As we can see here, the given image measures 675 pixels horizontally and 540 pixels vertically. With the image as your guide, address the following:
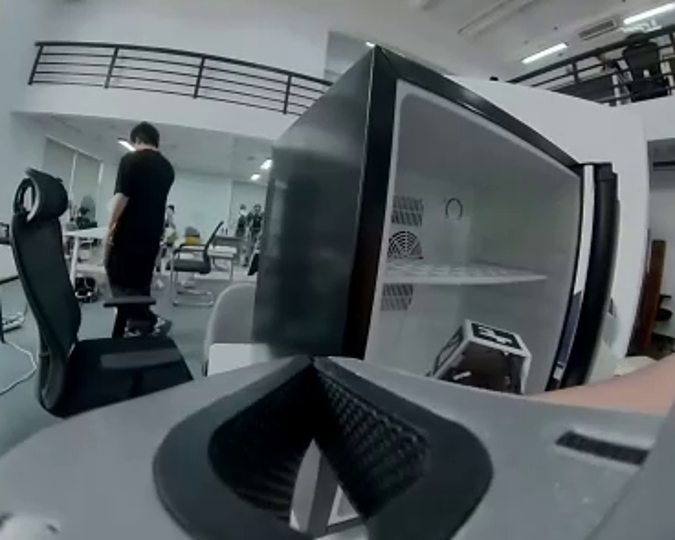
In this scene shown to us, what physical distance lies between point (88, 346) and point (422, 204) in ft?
4.349

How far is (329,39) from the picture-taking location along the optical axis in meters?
3.967

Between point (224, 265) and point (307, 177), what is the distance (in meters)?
4.118

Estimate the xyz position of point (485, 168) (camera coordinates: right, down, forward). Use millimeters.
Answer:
(208, -135, 346)

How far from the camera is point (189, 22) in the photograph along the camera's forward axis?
292.0 cm

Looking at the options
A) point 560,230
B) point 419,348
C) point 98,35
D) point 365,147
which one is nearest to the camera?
point 365,147

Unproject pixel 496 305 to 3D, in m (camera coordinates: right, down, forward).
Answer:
(0.292, 0.072, 0.485)

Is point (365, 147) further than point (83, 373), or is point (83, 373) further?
point (83, 373)

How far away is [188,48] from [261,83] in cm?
132.1

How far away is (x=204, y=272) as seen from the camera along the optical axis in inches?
115.09

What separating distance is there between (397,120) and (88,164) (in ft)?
20.584

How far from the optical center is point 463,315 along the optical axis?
0.552 metres

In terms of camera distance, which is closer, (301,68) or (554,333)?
(554,333)

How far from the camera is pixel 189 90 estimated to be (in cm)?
328.6

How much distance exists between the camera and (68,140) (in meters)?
3.333

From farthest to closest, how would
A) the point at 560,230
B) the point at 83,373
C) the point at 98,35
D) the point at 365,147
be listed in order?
1. the point at 98,35
2. the point at 83,373
3. the point at 560,230
4. the point at 365,147

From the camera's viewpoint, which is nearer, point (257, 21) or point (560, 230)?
point (560, 230)

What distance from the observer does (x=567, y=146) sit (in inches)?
66.56

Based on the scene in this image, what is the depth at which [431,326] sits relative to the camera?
53.8 cm

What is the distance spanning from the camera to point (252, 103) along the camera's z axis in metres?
3.670

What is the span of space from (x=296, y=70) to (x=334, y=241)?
16.049 ft

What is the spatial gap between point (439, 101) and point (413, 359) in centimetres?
46.1

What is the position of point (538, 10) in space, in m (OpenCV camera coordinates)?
(4.045, -4.744, 3.292)
